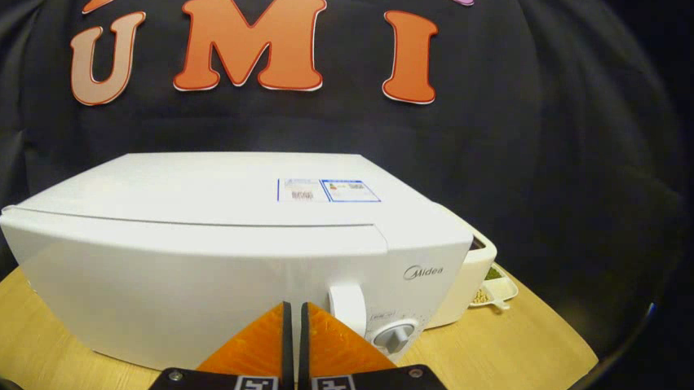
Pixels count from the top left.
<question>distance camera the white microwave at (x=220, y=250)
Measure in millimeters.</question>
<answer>123</answer>
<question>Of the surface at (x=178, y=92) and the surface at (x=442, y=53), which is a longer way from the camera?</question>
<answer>surface at (x=442, y=53)</answer>
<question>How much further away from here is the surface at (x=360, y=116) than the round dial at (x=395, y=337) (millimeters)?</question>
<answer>408</answer>
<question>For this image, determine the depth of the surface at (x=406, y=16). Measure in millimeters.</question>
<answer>532</answer>
